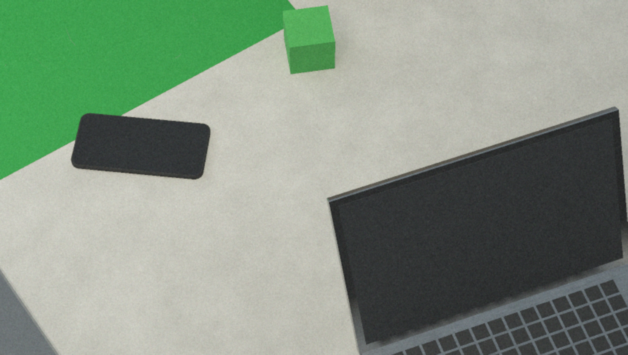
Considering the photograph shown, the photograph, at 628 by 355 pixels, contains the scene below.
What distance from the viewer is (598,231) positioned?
1.58m

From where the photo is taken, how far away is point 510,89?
1.75m

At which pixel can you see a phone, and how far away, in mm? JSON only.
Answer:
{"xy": [141, 146], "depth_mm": 1701}

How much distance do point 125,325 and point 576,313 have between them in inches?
19.18

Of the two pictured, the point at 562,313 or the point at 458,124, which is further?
the point at 458,124

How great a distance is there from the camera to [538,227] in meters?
1.55

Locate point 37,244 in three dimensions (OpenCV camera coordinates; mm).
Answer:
(-310, 75, 1645)

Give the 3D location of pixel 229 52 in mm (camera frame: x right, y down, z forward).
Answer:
(-102, -152, 1780)

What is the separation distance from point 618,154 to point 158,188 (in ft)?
1.70

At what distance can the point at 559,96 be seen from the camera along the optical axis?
174.2cm

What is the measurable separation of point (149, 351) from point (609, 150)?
53.3 centimetres

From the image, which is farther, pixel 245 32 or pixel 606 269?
pixel 245 32

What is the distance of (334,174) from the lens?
168.8 centimetres

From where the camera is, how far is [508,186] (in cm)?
151.5

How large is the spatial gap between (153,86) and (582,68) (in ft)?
1.69

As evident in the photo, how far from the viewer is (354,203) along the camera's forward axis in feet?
4.82

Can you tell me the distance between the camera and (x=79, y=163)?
169.0 centimetres

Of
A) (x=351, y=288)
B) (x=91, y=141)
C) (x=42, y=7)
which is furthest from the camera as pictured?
(x=42, y=7)
